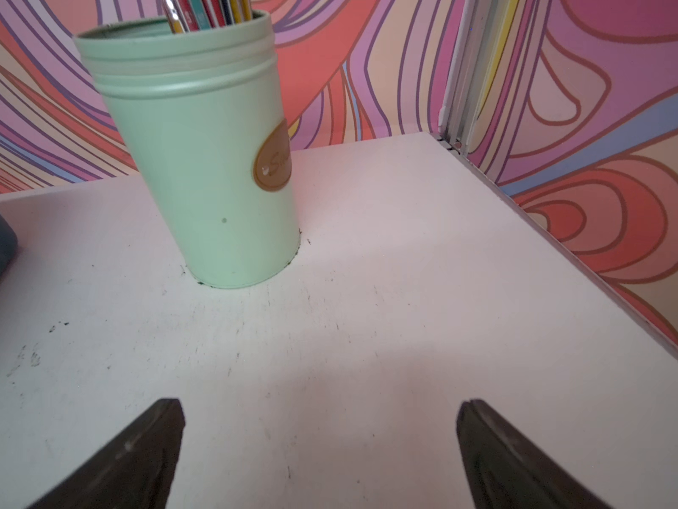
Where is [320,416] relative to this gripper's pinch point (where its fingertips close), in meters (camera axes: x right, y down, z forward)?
(-0.008, 0.038, 0.073)

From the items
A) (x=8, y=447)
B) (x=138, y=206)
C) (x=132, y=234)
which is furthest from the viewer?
(x=138, y=206)

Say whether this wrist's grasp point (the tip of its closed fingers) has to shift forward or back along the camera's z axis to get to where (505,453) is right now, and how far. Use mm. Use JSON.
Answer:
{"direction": "back", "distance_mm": 21}

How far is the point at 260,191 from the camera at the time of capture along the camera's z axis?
19.3cm

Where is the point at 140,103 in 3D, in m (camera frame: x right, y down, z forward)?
(-0.105, -0.074, 0.145)

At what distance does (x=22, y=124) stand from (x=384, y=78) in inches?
18.45

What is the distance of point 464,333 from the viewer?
206 millimetres

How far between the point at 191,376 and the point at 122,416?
42mm

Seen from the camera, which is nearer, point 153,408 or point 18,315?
point 153,408

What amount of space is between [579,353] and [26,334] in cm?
39.6

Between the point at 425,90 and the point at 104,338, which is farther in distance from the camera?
the point at 425,90

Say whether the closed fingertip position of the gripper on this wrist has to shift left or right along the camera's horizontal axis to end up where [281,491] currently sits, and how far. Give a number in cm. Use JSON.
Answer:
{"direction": "left", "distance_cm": 2.6}

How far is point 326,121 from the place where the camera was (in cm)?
41.7

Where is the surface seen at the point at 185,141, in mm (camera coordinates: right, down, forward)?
(-88, -60, 158)

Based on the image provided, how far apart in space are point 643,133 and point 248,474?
0.36 metres

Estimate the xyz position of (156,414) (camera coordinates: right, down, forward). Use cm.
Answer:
(-5.4, 4.3, 8.1)

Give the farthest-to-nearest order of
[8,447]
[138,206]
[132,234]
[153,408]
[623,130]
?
[138,206] > [132,234] > [623,130] > [8,447] > [153,408]

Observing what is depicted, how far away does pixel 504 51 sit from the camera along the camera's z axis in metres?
0.36

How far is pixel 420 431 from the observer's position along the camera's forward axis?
0.16m

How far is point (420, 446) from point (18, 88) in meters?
0.53

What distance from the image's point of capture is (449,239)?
0.28m

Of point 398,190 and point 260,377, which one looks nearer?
point 260,377

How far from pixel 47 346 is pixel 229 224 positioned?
158 millimetres

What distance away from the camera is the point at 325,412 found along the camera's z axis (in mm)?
169

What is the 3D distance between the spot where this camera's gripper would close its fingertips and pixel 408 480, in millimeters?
87

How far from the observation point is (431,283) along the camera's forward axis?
238 mm

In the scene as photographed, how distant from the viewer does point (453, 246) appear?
0.883 ft
